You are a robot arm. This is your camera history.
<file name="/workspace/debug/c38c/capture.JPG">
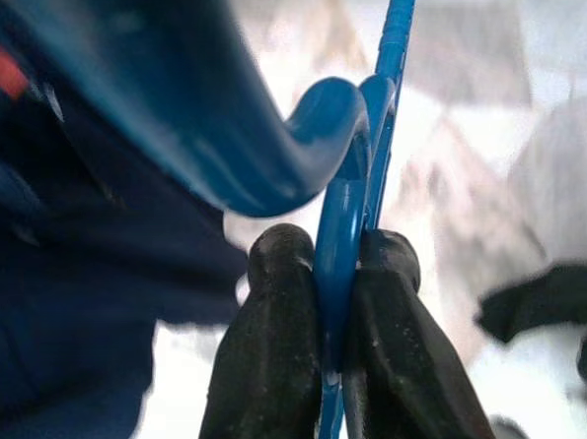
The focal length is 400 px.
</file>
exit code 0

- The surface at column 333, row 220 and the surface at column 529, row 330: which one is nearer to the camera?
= surface at column 333, row 220
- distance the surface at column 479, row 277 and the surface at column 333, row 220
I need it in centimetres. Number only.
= 68.1
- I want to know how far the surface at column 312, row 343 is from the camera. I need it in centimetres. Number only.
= 6.1
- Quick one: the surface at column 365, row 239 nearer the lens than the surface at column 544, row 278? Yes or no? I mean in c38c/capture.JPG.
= yes
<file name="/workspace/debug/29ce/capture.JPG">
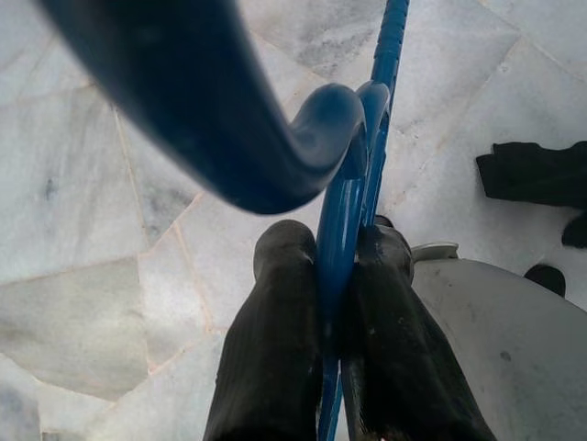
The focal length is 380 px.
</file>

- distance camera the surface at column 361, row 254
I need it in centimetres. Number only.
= 8.4
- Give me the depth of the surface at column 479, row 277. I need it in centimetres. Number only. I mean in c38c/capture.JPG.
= 67.8
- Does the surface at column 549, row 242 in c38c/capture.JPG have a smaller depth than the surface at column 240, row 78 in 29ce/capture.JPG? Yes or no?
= no
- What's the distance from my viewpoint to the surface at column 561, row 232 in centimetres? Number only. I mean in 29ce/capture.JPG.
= 59.1
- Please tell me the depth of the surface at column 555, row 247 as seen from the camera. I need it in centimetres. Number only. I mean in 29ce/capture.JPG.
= 59.0
